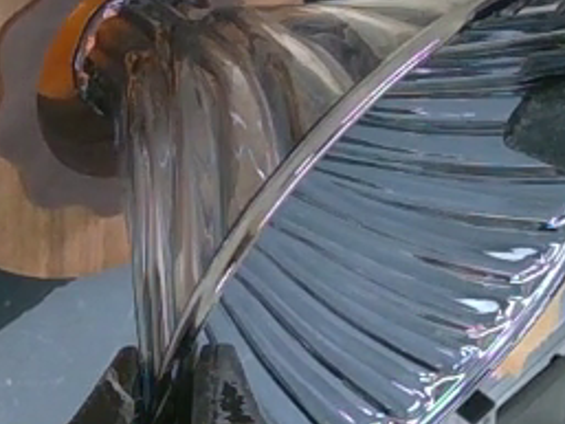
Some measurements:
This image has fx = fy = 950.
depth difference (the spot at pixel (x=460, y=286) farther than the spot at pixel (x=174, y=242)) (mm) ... 55
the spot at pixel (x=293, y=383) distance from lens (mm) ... 183
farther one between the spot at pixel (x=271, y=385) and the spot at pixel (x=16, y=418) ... spot at pixel (x=16, y=418)
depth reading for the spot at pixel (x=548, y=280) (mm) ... 201
